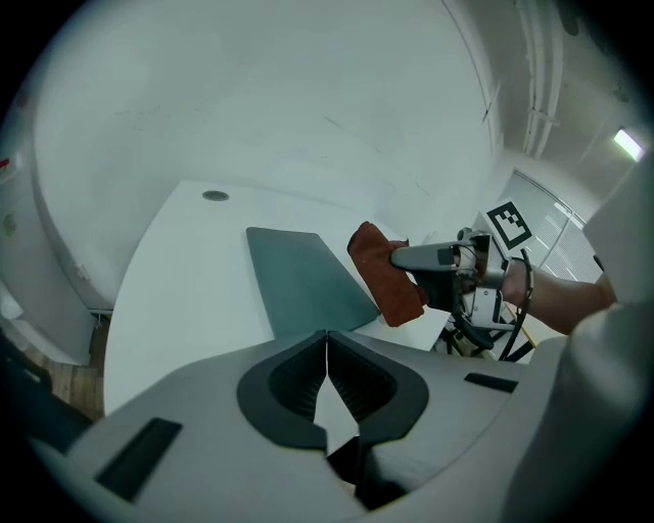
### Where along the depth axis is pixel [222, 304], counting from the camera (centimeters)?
16.0

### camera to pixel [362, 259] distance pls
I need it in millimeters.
224

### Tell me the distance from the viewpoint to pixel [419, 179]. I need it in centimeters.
94.5

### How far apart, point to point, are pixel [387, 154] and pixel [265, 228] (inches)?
30.0

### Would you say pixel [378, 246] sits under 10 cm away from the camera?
no

